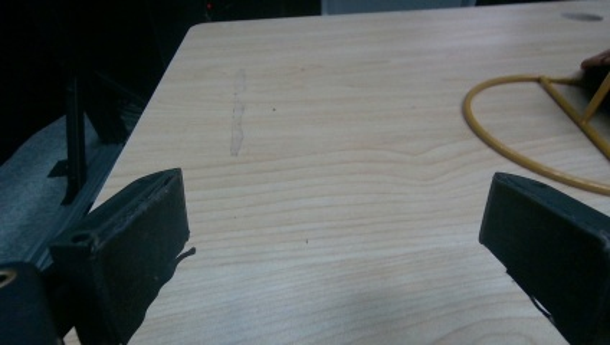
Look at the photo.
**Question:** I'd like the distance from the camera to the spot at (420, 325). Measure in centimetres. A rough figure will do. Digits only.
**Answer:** 12

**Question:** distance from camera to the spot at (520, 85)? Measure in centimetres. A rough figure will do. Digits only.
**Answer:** 28

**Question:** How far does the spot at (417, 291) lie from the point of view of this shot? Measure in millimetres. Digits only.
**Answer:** 135

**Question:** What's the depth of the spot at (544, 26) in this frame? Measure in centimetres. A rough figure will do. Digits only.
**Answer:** 40

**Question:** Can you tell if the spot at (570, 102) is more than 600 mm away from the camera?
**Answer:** No

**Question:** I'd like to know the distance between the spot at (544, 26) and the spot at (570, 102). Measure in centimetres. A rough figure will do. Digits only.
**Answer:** 22

